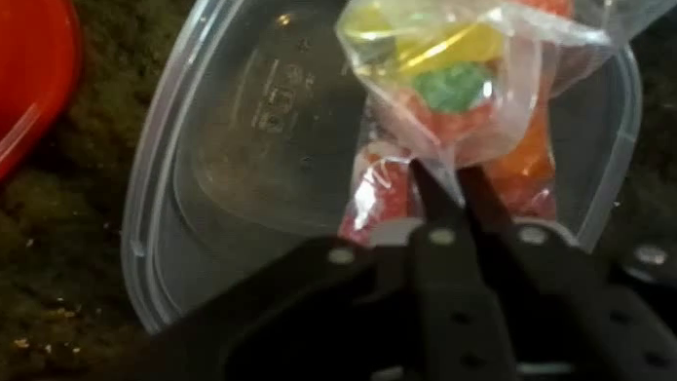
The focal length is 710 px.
Guess how far the spot at column 39, row 216 is from the lens. Give it in inches. Leave out the unit. Answer: 11.1
Which is the more faraway one, the spot at column 659, row 179 or the spot at column 80, row 188? Answer: spot at column 659, row 179
How much greater is the camera distance to the spot at column 136, row 248 than to the spot at column 434, row 361 in inches? Leave out the unit. Answer: 4.6
Are the camera and the spot at column 436, row 94 separated by more than 14 in? Yes or no? Answer: no
how far is it the spot at column 436, row 94 to the spot at column 80, row 188
Give it in inches. Leave out the unit. Answer: 7.2
Distance of the spot at column 48, row 23 from the lens in inches? Leave out the unit. Answer: 9.6
